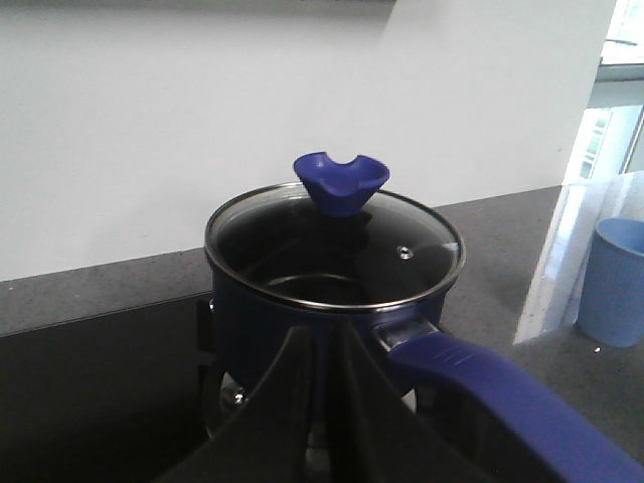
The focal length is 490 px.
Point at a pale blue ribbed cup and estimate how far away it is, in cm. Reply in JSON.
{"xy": [611, 307], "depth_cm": 46.8}
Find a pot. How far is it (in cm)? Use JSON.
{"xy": [325, 251], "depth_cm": 32.1}
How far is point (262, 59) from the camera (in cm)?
53.0
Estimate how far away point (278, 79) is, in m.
0.547
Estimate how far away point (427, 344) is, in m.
0.255
